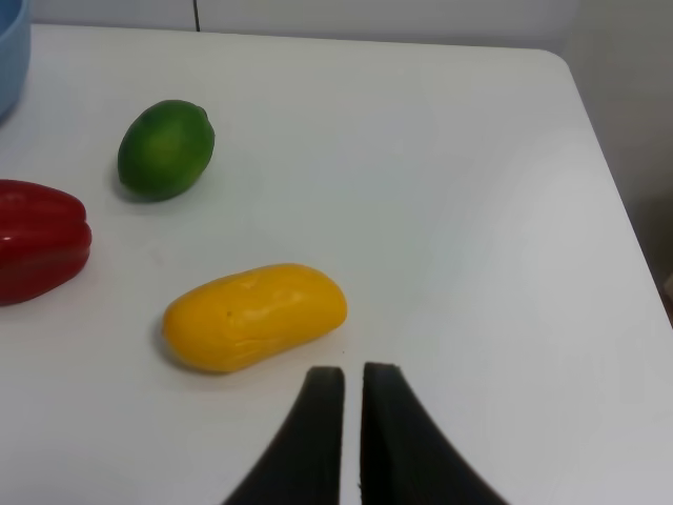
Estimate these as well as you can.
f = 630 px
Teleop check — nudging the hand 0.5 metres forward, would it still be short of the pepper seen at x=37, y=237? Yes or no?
No.

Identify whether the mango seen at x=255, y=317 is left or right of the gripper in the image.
Confirmed: left.

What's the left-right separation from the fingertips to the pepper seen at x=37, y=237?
That's 18.4 centimetres to the left.

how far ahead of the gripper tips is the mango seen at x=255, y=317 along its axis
Roughly 23.0 centimetres.

